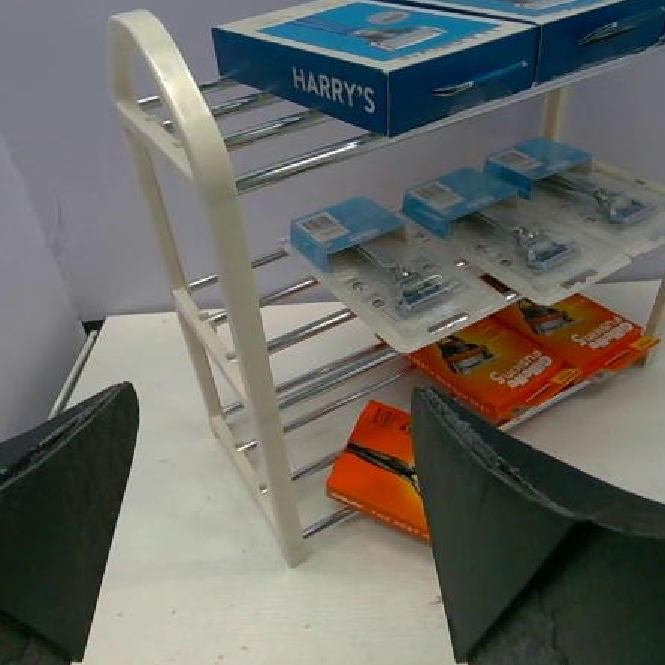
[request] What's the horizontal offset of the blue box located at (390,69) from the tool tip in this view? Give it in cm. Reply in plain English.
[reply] Centering the tool tip on the blue box located at (390,69) calls for a sideways translation of 4.8 cm right.
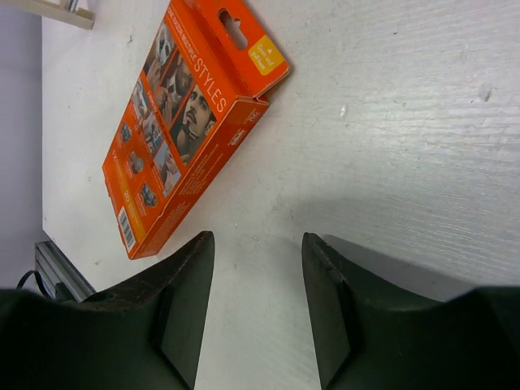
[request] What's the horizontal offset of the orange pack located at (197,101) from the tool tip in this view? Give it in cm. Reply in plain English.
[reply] Centering the tool tip on the orange pack located at (197,101) calls for a sideways translation of 3.1 cm left.
